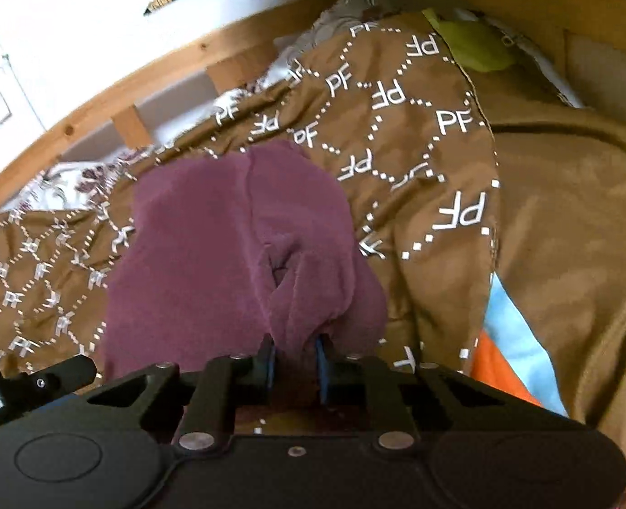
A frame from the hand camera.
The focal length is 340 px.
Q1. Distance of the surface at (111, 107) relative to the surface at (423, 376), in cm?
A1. ~60.7 cm

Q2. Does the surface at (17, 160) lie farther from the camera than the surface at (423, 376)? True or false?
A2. True.

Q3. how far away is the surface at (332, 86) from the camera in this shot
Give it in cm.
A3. I'd say 32.4 cm.

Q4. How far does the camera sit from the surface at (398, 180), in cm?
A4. The camera is 24.6 cm from the surface at (398, 180).

